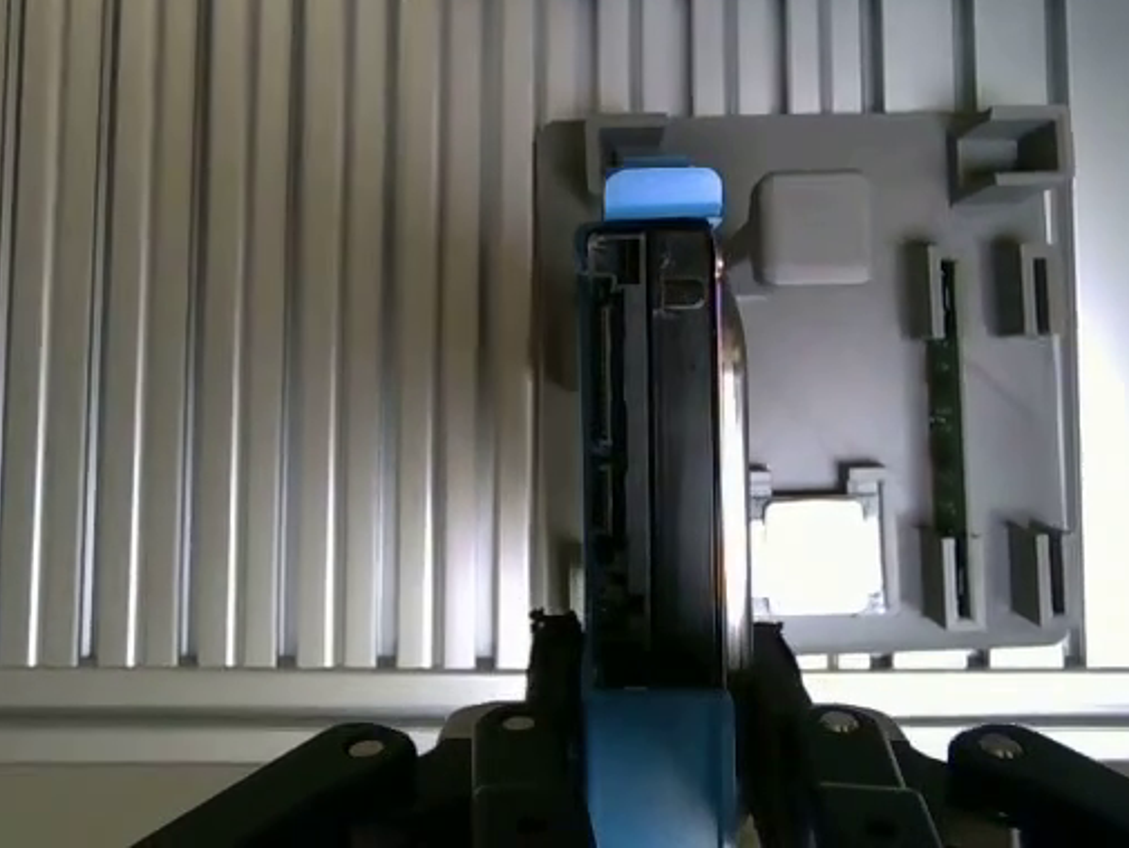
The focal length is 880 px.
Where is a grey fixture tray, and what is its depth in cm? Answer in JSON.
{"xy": [848, 209], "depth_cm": 21.4}
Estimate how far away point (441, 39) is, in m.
0.36
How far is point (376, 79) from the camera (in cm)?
36.0
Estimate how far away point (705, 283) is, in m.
0.12
